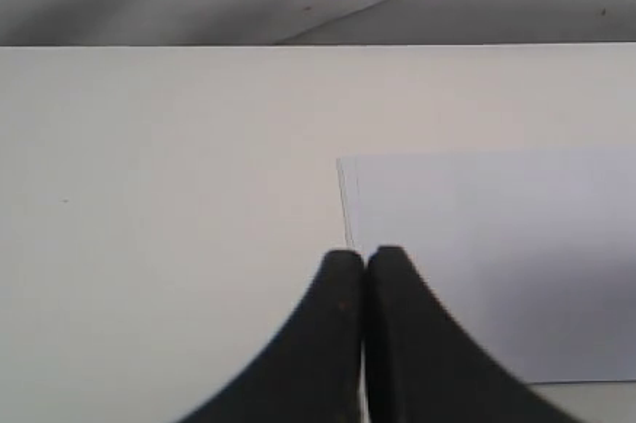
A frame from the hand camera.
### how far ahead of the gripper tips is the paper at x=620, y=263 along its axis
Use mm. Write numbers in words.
Three hundred one millimetres

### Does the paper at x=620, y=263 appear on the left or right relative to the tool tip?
Right

